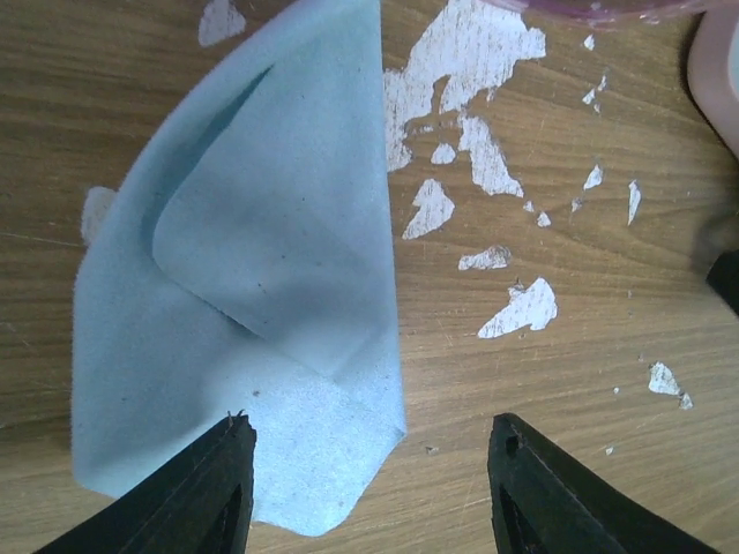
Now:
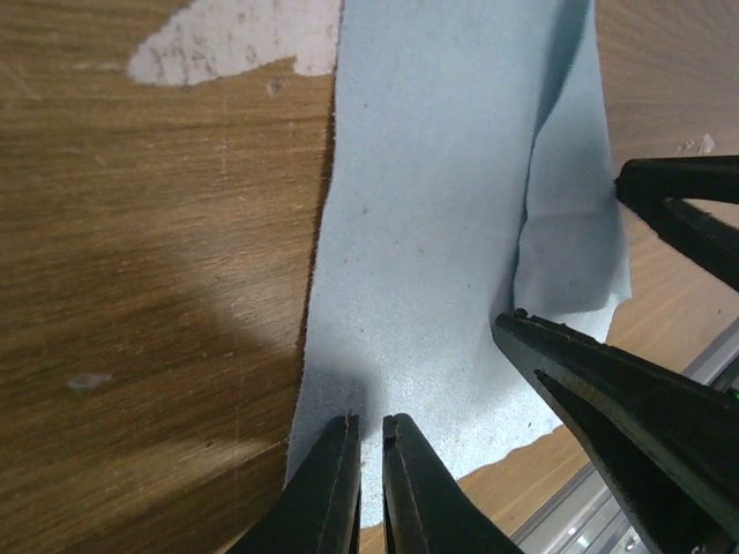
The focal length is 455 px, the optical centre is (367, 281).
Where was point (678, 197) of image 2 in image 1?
moved
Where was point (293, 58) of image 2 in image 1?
[531, 324]
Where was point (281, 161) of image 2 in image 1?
[517, 364]
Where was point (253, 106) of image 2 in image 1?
[512, 343]
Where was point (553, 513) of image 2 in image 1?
out of view
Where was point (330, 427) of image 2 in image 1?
on the gripper
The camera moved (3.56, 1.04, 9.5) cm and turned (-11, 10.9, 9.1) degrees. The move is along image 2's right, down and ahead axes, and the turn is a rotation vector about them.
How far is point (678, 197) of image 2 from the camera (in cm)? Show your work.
Same point in image 1: it moved, so can't triangulate
Estimated depth ≈ 12.8 cm
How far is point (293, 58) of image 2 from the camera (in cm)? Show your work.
Same point in image 1: (531, 324)
Lens distortion: small
With the camera's turn undone = (531, 324) rotated by (11, -10.9, -9.1) degrees = (437, 218)
Shift in y = 218 − 58 = 160 px
Pixels from centre = 218 − 281 = -63 px
Depth = (focal length × move down − pixels from centre × move ahead) ÷ shift = (455 × 1.04 − (-63) × 9.5) ÷ 160 = (473.2 − (-598.5)) ÷ 160 = 1071.7 ÷ 160 = 6.7 cm
